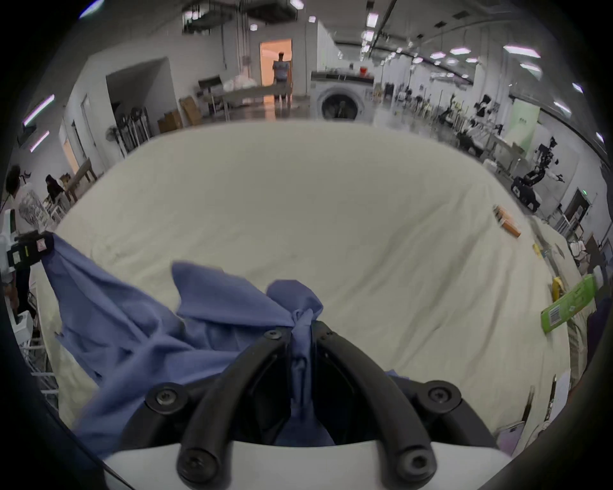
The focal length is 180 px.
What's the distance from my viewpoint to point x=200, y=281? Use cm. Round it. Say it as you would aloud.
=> Eleven centimetres.
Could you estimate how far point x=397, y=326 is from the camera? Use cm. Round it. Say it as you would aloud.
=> Sixteen centimetres.
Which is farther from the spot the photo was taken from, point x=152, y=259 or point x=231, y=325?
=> Point x=152, y=259.
